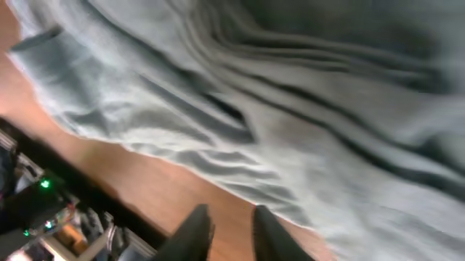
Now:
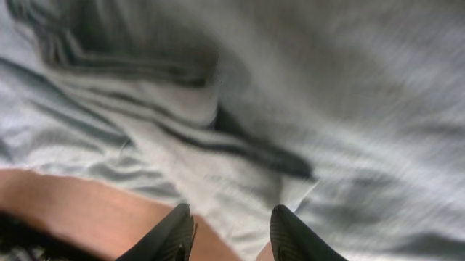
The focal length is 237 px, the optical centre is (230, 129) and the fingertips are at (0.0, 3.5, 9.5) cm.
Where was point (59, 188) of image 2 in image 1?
[140, 165]
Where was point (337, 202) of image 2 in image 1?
out of view
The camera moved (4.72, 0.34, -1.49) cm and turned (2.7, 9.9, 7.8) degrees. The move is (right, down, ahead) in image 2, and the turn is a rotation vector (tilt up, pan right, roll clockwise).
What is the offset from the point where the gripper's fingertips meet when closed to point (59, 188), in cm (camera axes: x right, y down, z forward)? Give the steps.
Match in image 1: (140, 165)
Lens distortion: small
Corrected for the turn = (140, 165) rotated by (-2.7, -9.9, -7.8) degrees = (96, 196)
Disparity in x = 96 − 59 = 37 px
Pixels from centre = 96 − 230 = -134 px
Depth = (focal length × move right − pixels from centre × move ahead) ÷ disparity = (237 × 4.72 − (-134) × (-1.49)) ÷ 37 = (1118.64 − 199.66) ÷ 37 = 918.98 ÷ 37 = 24.8 cm
Right of the camera ≈ -18.1 cm
Down from the camera ≈ 6.3 cm
From the fingertips = (right, down, depth) − fingertips = (-18.1, 6.3, 24.8) − (0.0, 3.5, 9.5) = (-18.1, 2.8, 15.3) cm
Between the fingers? no
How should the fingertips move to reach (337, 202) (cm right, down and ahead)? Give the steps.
Match in image 1: out of view, so can't triangulate
Estimated depth ≈ 13.3 cm
Right of the camera = (x − centre x) × depth ÷ focal length = (337 − 230) × 13.3 ÷ 237 = 6.0 cm
Down from the camera = (y − centre y) × depth ÷ focal length = (202 − 129) × 13.3 ÷ 237 = 4.1 cm
From the fingertips = (right, down, depth) − fingertips = (6.0, 4.1, 13.3) − (0.0, 3.5, 9.5) = (6.0, 0.6, 3.8) cm
Between the fingers? no
